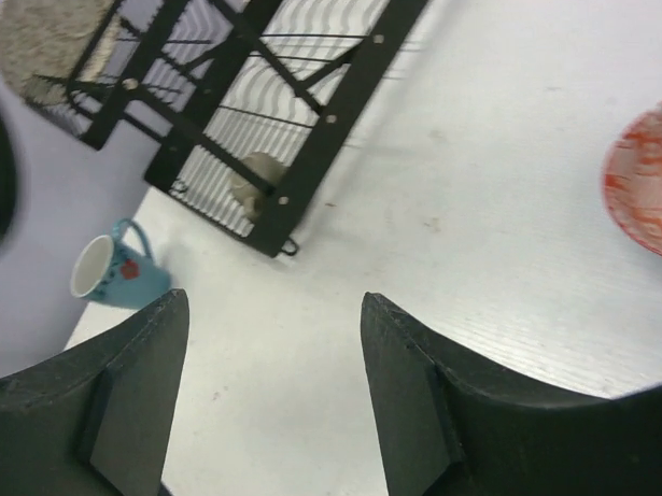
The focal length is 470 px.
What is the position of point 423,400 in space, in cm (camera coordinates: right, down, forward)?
(1.6, 2.7, 8.6)

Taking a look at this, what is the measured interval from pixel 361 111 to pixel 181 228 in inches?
12.50

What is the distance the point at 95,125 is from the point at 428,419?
333 mm

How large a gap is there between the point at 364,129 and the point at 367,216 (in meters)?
0.112

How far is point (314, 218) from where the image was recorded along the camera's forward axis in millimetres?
513

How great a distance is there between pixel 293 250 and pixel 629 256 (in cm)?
29.7

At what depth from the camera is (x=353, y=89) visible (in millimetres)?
476

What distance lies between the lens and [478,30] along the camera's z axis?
1.605 ft

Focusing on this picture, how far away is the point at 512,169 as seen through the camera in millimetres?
406

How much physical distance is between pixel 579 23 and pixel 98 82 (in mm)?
409

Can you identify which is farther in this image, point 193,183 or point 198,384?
point 193,183

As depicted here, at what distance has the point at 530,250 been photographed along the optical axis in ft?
1.219

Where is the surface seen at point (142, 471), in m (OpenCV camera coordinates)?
(-0.040, 0.048, 0.096)

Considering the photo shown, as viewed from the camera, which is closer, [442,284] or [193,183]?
[442,284]

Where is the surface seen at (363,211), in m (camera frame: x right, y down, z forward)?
(0.031, -0.037, 0.479)

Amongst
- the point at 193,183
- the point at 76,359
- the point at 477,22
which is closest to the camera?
the point at 76,359

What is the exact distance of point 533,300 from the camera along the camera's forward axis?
35.6 centimetres

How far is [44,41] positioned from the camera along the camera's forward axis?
0.484 m

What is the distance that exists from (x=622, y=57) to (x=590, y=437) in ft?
1.431

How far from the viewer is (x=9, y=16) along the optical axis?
45.3cm

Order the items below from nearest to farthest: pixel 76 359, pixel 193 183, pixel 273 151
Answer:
pixel 76 359 → pixel 273 151 → pixel 193 183

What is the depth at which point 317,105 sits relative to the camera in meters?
0.461

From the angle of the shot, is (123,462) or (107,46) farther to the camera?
(107,46)
